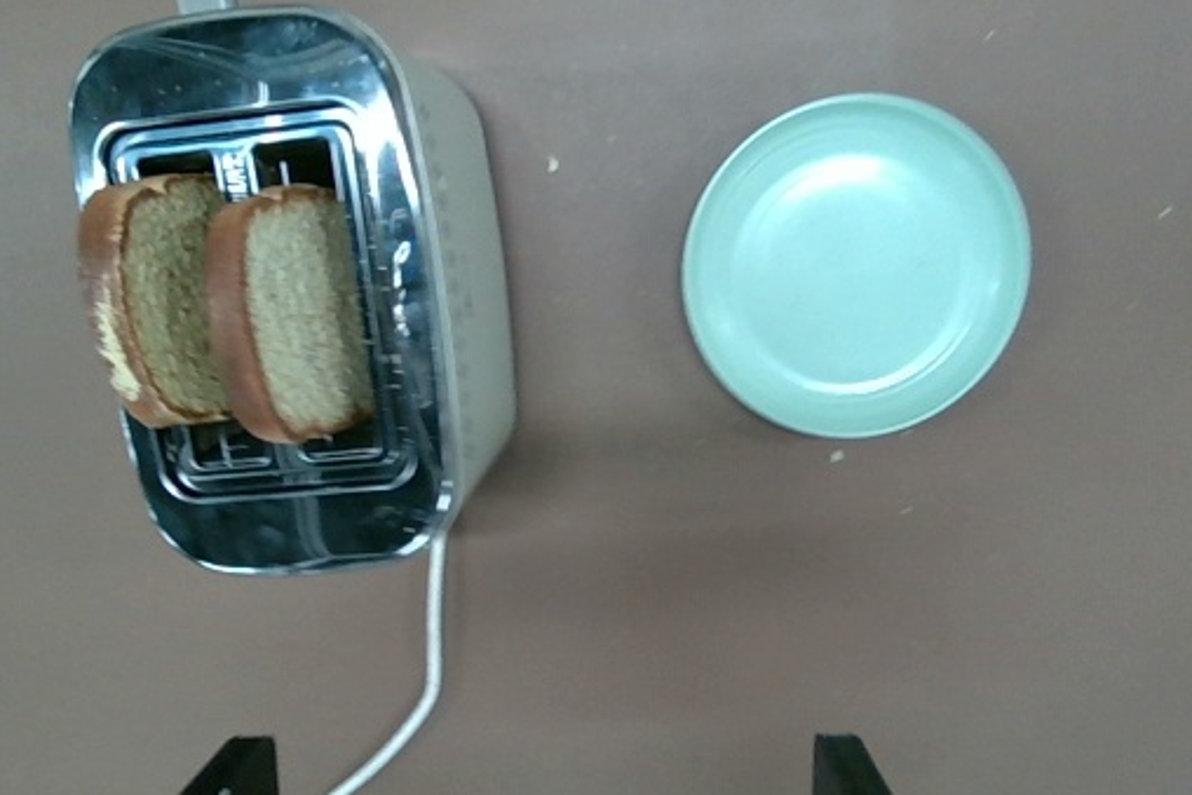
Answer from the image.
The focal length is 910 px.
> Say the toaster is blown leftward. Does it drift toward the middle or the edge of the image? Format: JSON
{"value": "the edge"}
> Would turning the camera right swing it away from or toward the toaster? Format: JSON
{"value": "away from"}
